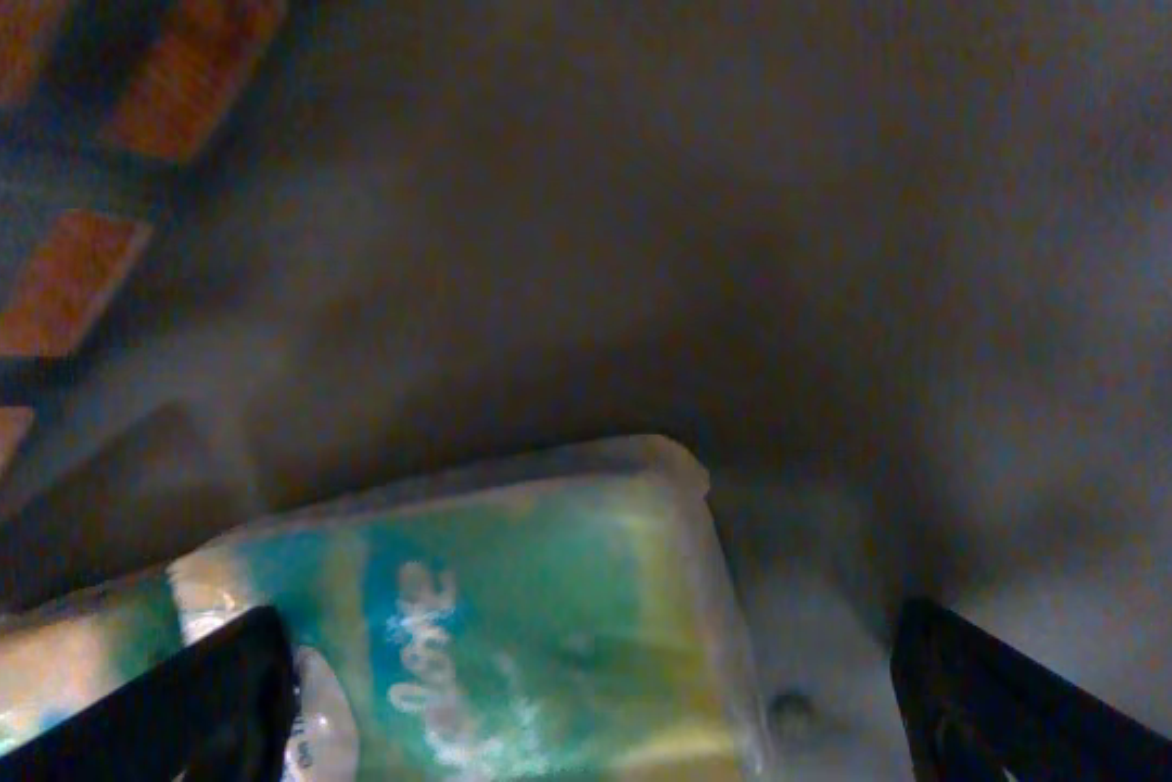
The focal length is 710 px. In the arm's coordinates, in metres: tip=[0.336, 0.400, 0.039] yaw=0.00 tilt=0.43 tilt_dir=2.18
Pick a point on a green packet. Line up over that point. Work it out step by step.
Green packet: pixel (511, 615)
Where the gripper would land: (590, 642)
Offset right in the picture ≈ -0.009 m
Offset up in the picture ≈ 0.006 m
Picture right, in the arm's axes = (cos(yaw), sin(yaw)) = (cos(0.00), sin(0.00)) = (1.000, 0.000)
Picture up, in the arm's axes = (-sin(yaw), cos(yaw)) = (0.000, 1.000)
Move = offset right × picture right + offset up × picture up = -0.009 × (1.000, 0.000) + 0.006 × (0.000, 1.000) = (-0.009, 0.006) m
Goal = tip + move = (0.336, 0.400) + (-0.009, 0.006) = (0.327, 0.406) m
Distance to move = √((-0.009)² + 0.006²) = 0.011 m
Already lined up (within 0.02 m)? 0.011 < 0.02, so yes
